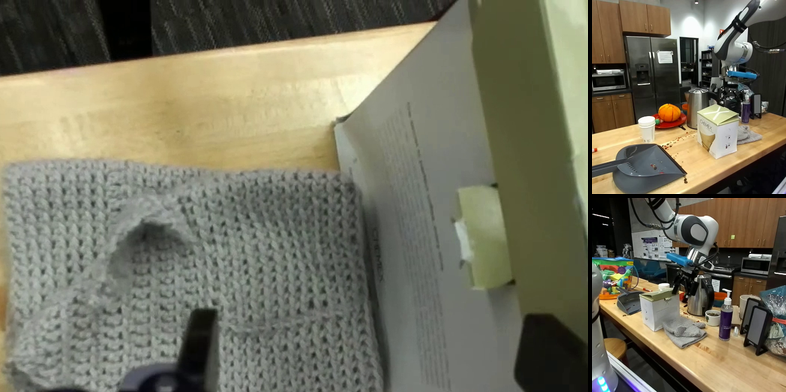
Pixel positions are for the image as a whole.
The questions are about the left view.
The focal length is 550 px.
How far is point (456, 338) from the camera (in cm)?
21.0
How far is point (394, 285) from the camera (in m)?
0.267
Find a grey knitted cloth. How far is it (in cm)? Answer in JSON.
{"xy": [239, 285], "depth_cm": 27.6}
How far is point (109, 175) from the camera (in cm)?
27.7
